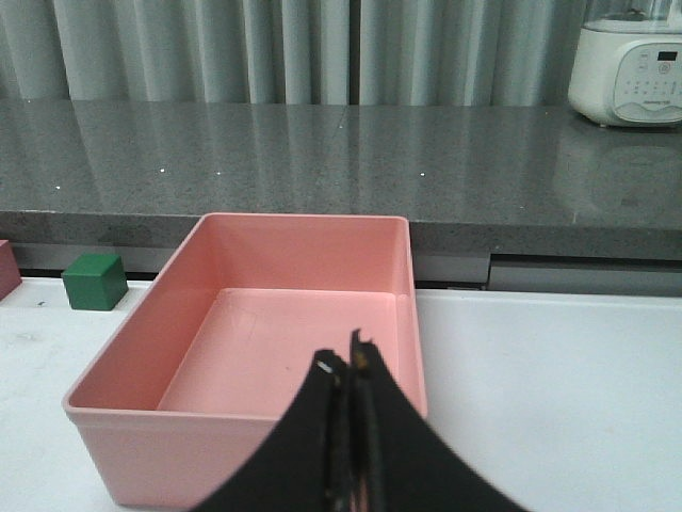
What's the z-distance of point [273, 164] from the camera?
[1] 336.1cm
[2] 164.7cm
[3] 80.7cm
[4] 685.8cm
[3] 80.7cm
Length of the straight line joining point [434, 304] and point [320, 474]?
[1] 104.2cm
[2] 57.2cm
[2] 57.2cm
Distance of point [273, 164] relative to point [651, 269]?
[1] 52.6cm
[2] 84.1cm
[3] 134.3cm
[1] 52.6cm
